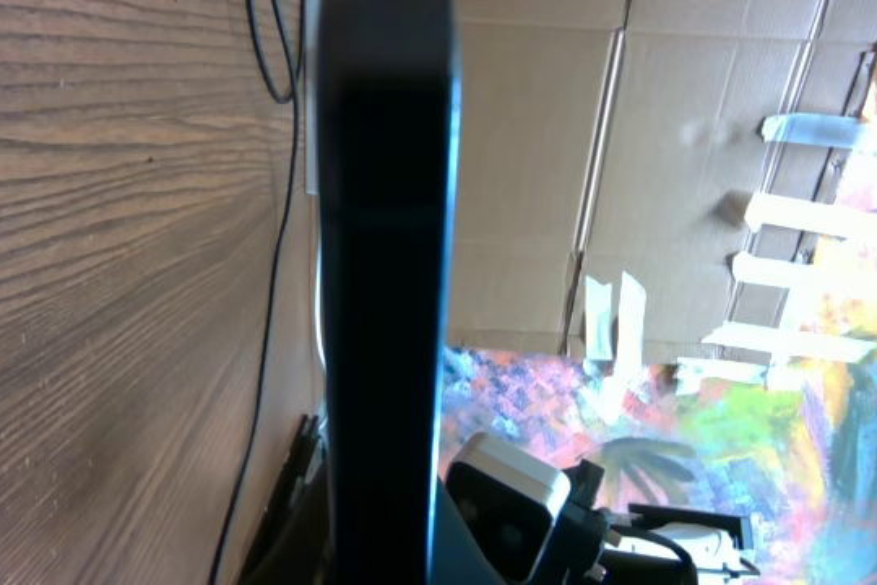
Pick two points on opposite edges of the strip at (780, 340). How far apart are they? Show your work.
Actual size ~ 30.4 cm
Edge pixels: (713, 332), (866, 352)
Apparent size = sqrt((866 - 713)**2 + (352 - 332)**2) = 154 px
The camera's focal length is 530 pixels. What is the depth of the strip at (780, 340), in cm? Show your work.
Depth = focal length * actual size / apparent size = 530 * 30.4 / 154 = 104.6 cm
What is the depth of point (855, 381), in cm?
105.0
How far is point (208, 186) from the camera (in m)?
0.31
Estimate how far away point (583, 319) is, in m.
1.04
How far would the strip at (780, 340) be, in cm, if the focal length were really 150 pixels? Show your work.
Depth = focal length * actual size / apparent size = 150 * 30.4 / 154 = 29.6 cm
